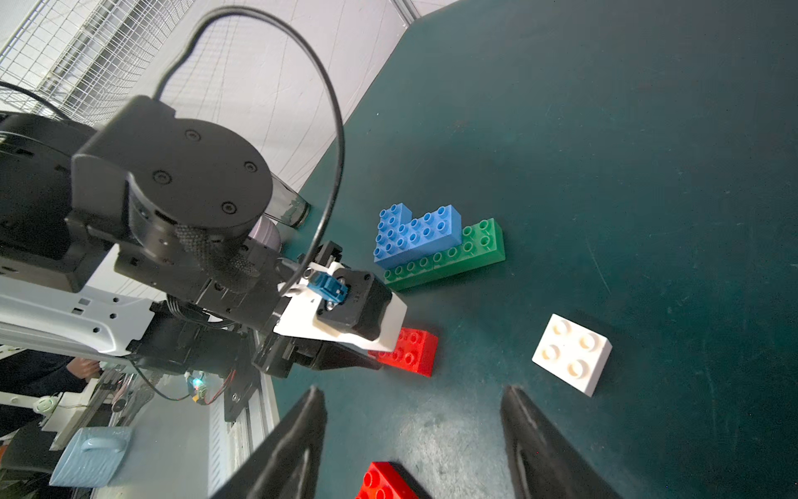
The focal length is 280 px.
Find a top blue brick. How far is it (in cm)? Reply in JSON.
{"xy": [430, 234], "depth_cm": 26.3}
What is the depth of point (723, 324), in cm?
15.1
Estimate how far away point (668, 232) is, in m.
0.186
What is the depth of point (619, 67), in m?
0.273
